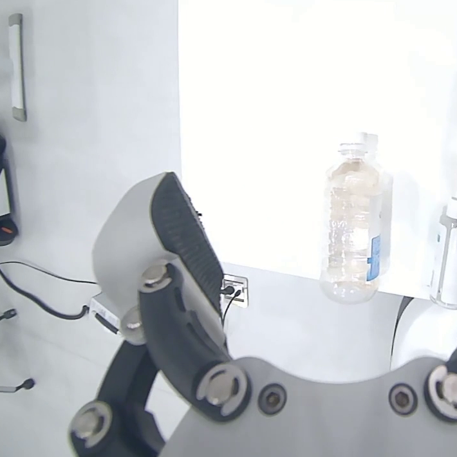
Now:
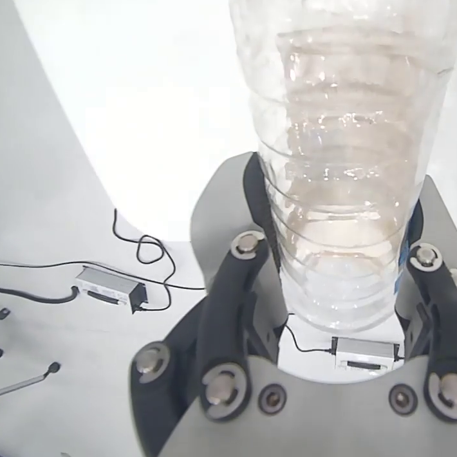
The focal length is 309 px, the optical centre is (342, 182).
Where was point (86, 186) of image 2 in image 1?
hidden
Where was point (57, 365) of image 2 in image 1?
[32, 382]
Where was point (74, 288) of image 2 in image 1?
[85, 307]
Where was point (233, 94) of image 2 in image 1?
[279, 174]
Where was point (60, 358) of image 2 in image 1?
[37, 376]
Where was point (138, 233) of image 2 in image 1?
hidden
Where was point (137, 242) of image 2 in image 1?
hidden
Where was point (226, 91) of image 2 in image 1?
[276, 172]
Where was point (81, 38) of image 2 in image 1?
[209, 127]
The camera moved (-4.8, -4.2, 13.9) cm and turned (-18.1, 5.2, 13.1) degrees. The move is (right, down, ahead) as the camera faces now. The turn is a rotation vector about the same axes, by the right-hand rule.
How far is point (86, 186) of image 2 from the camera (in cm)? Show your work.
Match in image 1: hidden, so can't triangulate
Depth by eye ≈ 103.4 cm
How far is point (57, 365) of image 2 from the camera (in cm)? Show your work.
Match in image 1: (32, 382)
Lens distortion: too large to triangulate
Depth by eye ≈ 165.6 cm
